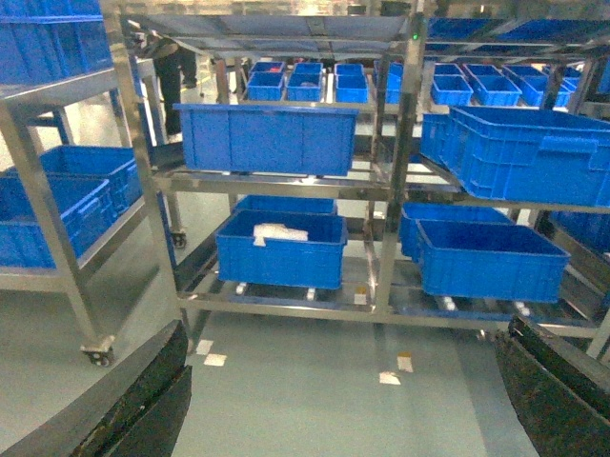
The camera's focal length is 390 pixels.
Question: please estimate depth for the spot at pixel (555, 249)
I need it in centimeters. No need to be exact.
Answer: 125 centimeters.

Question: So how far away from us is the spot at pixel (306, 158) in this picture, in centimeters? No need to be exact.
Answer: 100 centimeters.

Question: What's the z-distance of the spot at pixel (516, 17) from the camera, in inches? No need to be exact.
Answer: 30 inches.

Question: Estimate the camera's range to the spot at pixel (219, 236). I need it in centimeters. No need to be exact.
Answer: 124 centimeters.

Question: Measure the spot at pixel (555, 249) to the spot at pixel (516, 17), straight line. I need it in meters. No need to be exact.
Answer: 0.78 meters.

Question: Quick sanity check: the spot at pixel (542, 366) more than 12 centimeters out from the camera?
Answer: No.

